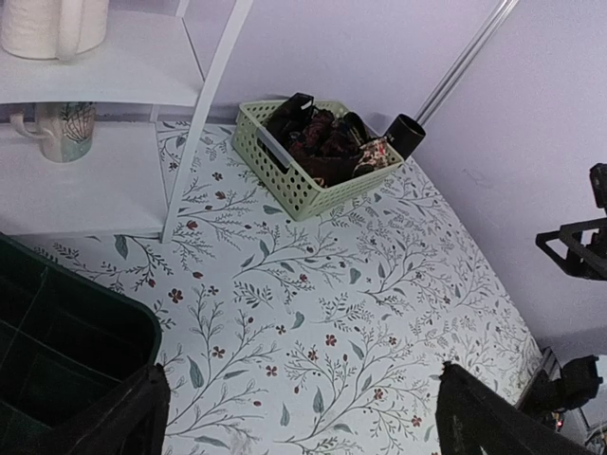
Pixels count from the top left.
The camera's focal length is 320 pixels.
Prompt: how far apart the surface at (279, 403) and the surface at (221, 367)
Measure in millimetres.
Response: roughly 73 millimetres

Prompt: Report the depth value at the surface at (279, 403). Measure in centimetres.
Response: roughly 31.1 centimetres

